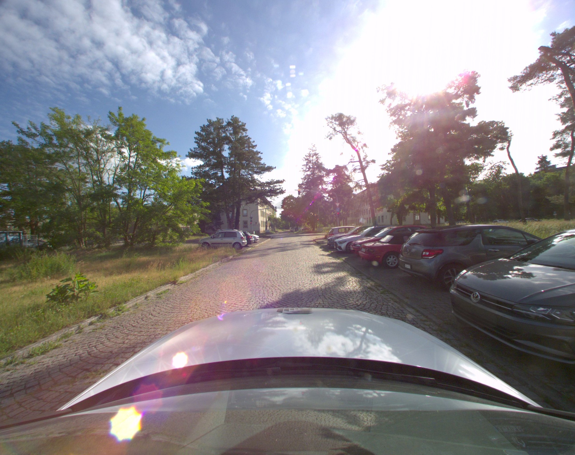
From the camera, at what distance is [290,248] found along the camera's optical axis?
622 inches

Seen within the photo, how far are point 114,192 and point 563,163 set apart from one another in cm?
6843

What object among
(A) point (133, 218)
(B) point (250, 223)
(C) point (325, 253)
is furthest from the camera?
(B) point (250, 223)

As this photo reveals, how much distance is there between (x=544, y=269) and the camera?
2645 mm

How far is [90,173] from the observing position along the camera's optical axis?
18.0m

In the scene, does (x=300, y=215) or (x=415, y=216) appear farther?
(x=415, y=216)

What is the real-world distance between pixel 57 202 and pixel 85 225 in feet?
6.57

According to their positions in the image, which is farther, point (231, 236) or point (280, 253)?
point (231, 236)

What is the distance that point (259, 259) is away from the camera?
421 inches

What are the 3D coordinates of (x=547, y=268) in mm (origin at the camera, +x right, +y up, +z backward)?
(3133, -512, -2631)

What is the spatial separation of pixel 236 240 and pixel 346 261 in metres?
9.96

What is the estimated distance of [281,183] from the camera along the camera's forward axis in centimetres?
3889

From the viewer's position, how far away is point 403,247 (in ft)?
19.3

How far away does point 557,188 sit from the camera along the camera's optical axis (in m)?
70.4

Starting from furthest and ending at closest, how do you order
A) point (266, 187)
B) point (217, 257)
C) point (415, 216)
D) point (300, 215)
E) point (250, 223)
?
point (415, 216), point (250, 223), point (300, 215), point (266, 187), point (217, 257)

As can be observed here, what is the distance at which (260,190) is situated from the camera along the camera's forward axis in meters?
38.3

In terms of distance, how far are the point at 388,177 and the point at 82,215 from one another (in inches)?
909

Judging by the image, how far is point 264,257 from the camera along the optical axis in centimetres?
1157

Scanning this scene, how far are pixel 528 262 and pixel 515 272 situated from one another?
1.71 feet

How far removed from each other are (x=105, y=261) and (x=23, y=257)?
3735 millimetres

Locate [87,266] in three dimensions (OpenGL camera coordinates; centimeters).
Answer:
(-944, -182, -998)

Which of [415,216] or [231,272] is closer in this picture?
[231,272]

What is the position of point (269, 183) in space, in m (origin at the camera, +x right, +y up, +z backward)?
(-3.85, 7.31, -37.59)
